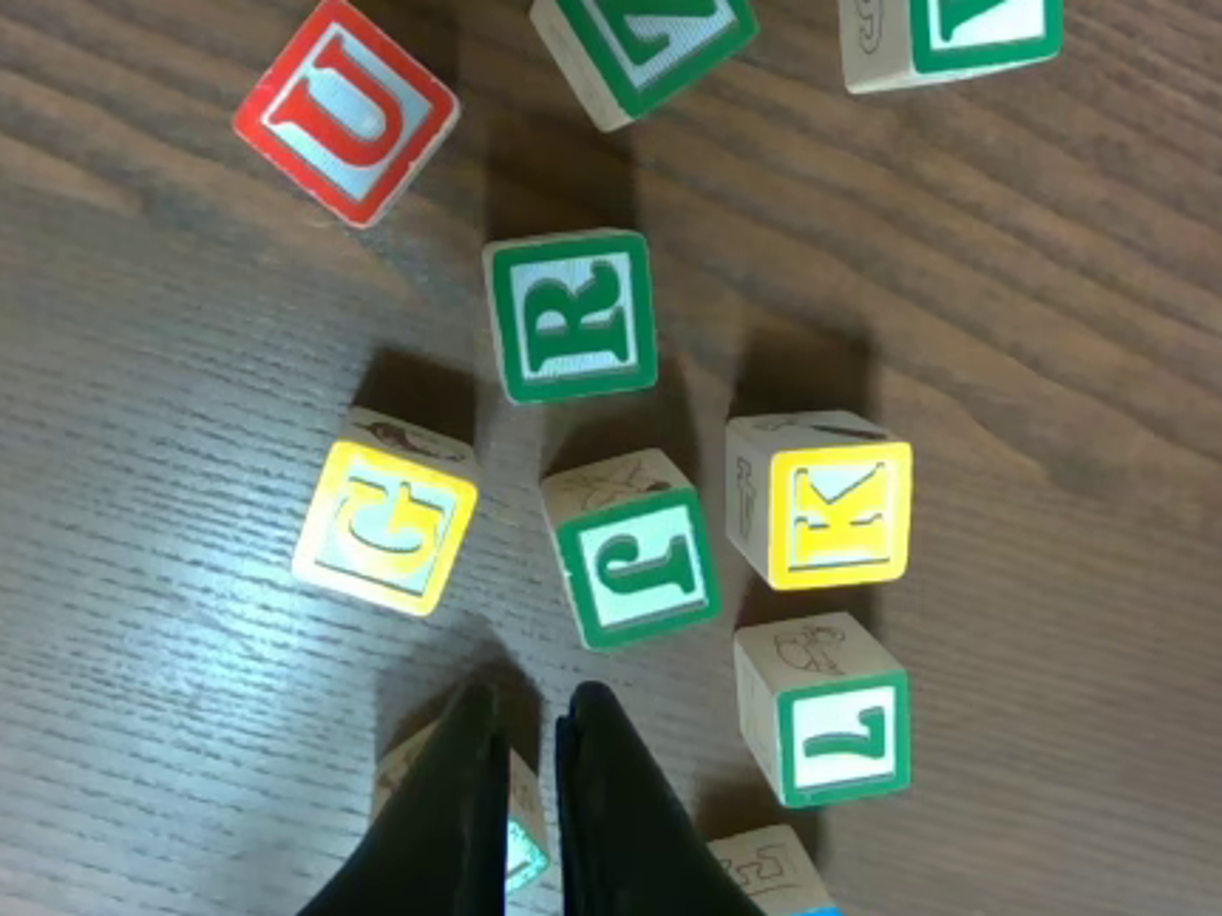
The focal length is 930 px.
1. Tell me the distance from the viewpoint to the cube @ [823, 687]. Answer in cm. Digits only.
19.8
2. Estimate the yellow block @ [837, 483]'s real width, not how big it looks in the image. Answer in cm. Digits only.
3.0
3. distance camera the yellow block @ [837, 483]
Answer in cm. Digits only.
18.7
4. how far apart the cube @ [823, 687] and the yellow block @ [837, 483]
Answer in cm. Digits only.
4.7
